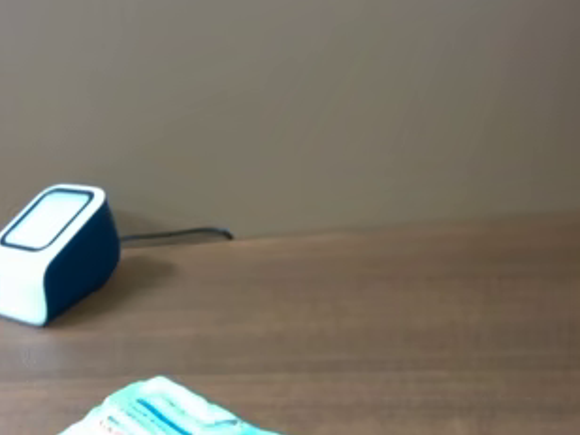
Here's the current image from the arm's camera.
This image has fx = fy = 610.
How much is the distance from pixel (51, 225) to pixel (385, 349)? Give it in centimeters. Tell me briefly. Around 31.4 centimeters.
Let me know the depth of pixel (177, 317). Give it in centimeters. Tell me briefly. I'd say 50.9 centimeters.
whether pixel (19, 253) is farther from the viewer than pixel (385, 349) yep
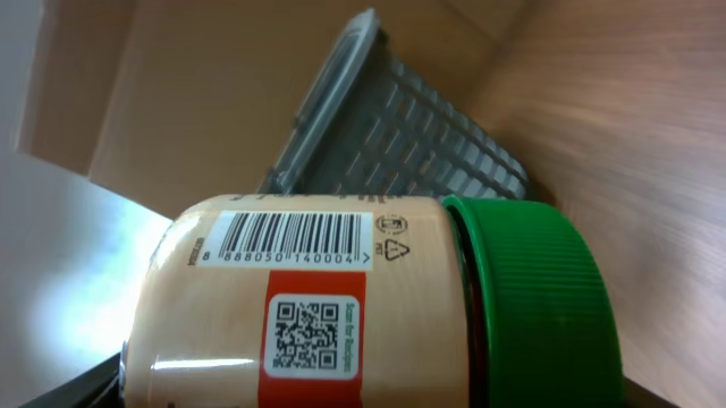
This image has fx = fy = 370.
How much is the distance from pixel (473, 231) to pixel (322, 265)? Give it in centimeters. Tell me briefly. Around 3.0 centimeters.
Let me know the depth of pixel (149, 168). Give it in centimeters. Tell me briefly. I'd say 81.7 centimeters.
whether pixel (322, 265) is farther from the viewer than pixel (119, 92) nope
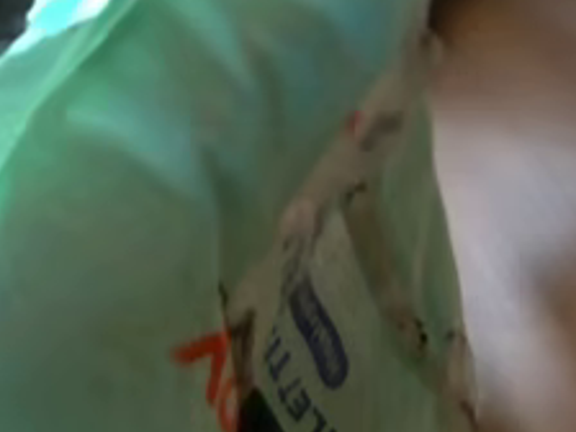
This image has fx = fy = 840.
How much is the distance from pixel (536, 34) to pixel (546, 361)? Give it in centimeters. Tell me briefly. Around 15.5 centimeters.
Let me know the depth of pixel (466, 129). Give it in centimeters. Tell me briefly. I'd say 45.5 centimeters.
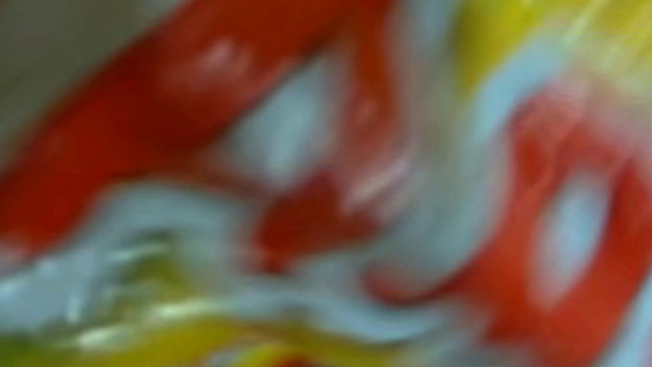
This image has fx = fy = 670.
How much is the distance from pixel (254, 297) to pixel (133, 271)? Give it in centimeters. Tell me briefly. Around 2.2 centimeters.
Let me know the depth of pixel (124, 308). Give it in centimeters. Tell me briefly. I'd say 10.9 centimeters.
